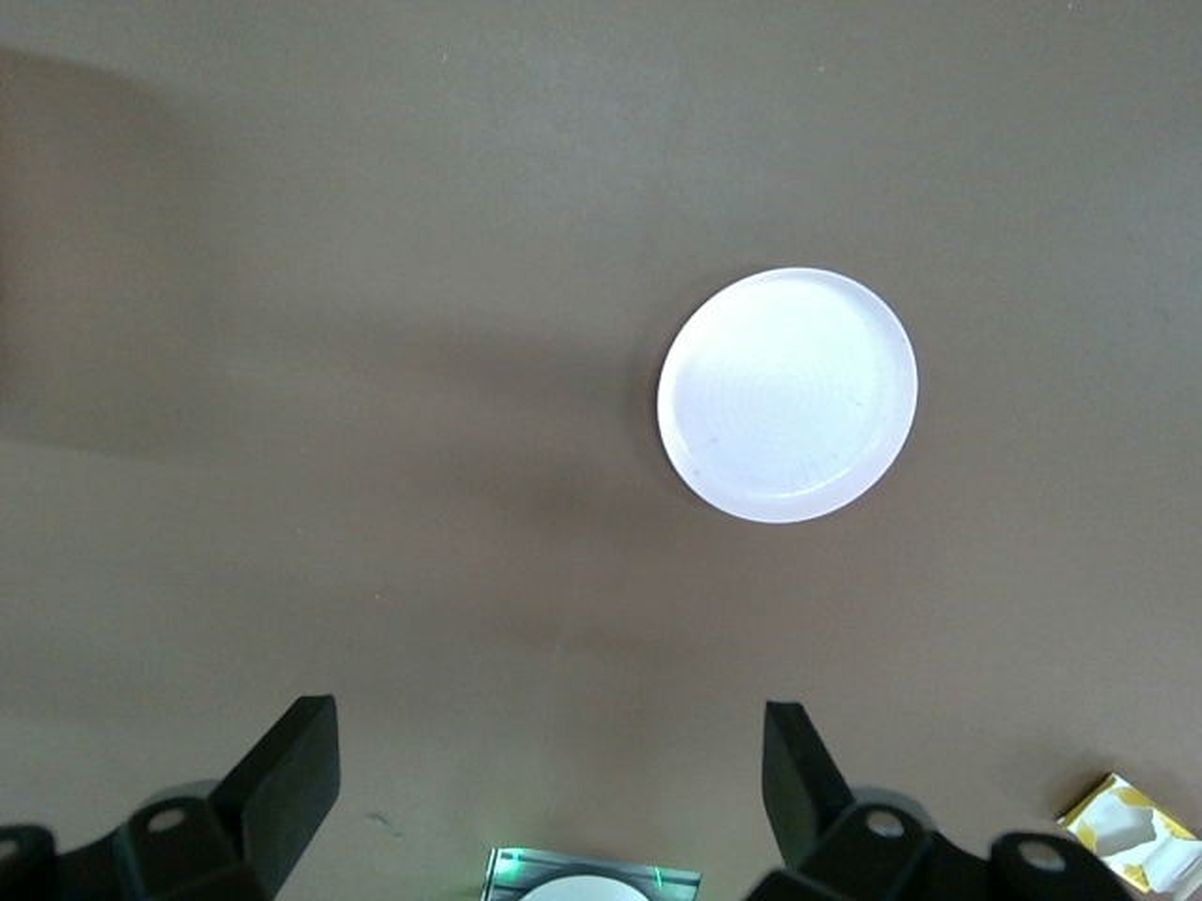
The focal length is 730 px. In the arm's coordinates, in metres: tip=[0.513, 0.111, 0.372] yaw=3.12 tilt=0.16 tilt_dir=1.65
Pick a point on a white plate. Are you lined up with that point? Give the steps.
White plate: at (791, 374)
Going straight down, the gripper lands at: (575, 392)
Offset right in the picture ~ 0.156 m
Offset up in the picture ~ 0.011 m
Picture right, in the arm's axes = (cos(yaw), sin(yaw)) = (cos(3.12), sin(3.12)) = (-1.000, 0.022)
Picture up, in the arm's axes = (-sin(yaw), cos(yaw)) = (-0.022, -1.000)
Move = offset right * picture right + offset up * picture up = 0.156 * (-1.000, 0.022) + 0.011 * (-0.022, -1.000) = (-0.156, -0.008) m
New position = tip + move = (0.513, 0.111) + (-0.156, -0.008) = (0.357, 0.103) m
Distance to move = sqrt((-0.156)**2 + (-0.008)**2) = 0.156 m
Lined up (within 0.02 m)? 0.156 >= 0.02, so no
